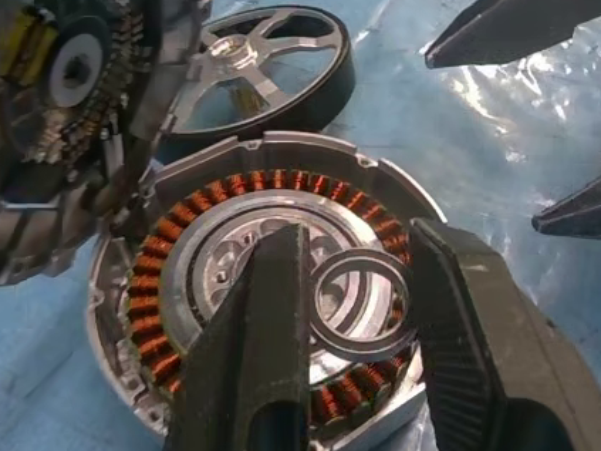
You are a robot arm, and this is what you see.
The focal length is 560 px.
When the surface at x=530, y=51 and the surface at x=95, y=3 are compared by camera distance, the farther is the surface at x=530, y=51.
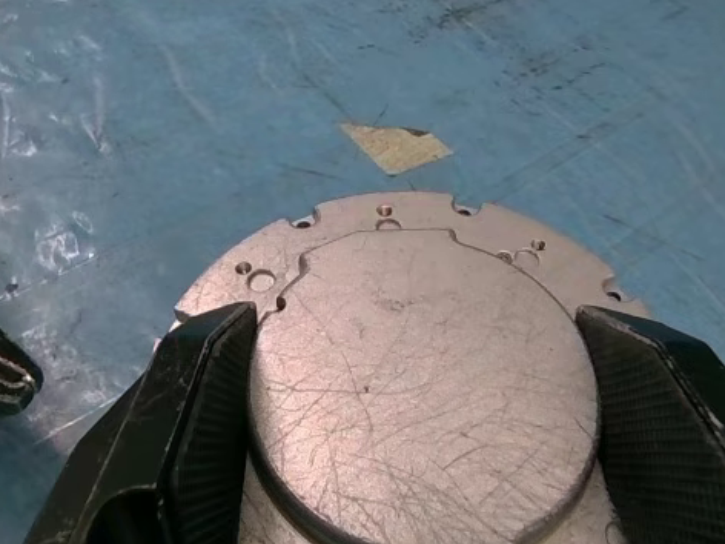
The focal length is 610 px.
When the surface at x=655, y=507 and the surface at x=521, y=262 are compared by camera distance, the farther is the surface at x=521, y=262.
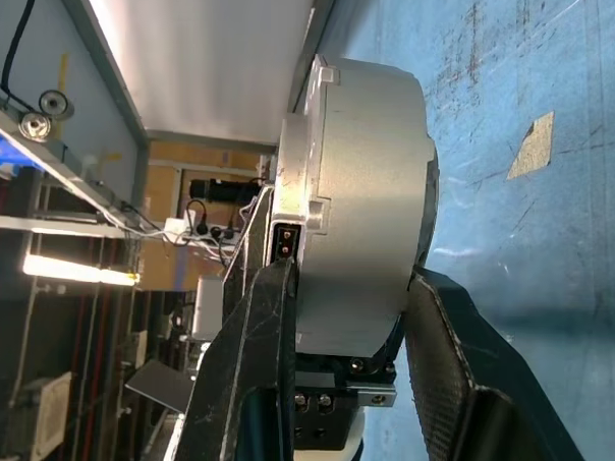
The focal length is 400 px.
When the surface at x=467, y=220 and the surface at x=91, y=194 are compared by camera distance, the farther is the surface at x=91, y=194.
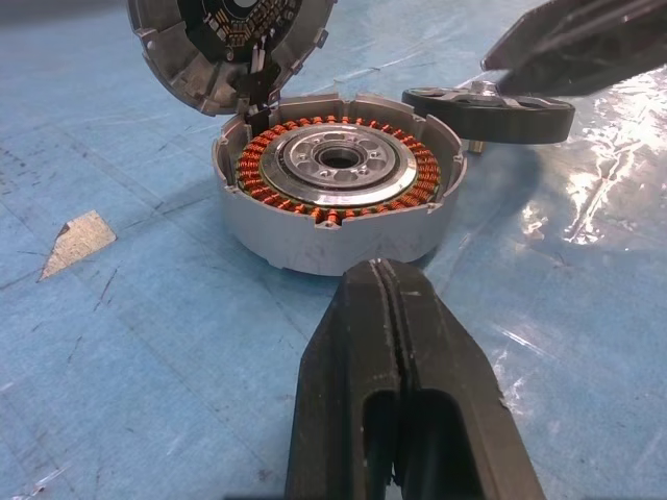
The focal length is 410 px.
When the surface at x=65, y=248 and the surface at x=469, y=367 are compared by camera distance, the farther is the surface at x=65, y=248.
